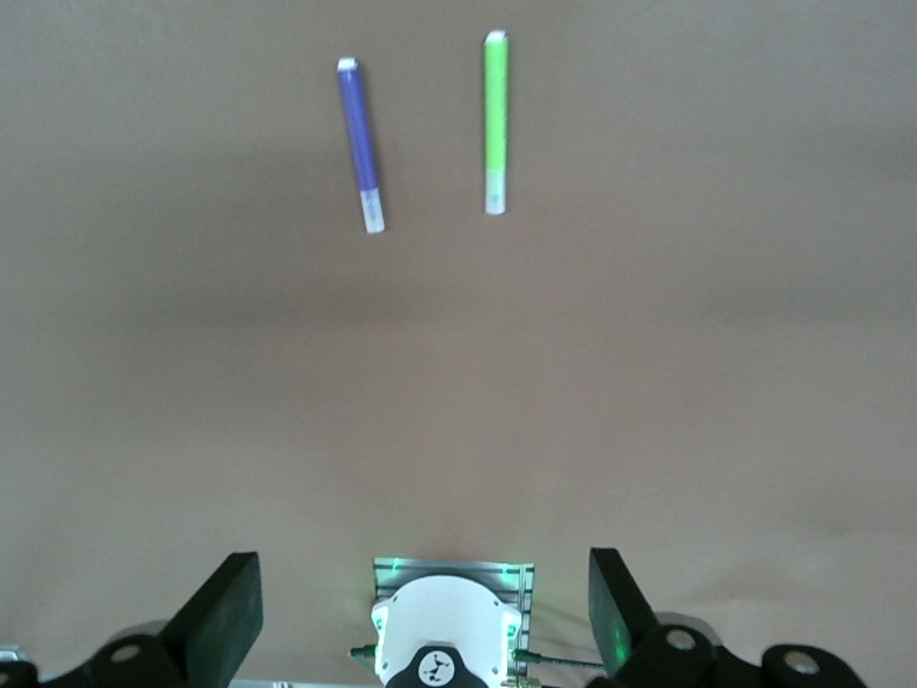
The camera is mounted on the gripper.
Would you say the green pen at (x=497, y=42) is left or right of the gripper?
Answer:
right
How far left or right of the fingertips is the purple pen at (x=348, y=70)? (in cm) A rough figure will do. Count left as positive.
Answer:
8
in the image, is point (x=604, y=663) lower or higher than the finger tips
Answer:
lower
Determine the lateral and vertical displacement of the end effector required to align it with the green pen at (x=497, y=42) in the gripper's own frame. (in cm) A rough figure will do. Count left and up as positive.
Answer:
[-4, 26]
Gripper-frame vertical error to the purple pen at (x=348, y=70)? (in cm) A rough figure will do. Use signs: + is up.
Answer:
25
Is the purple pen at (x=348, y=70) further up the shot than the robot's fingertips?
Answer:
yes
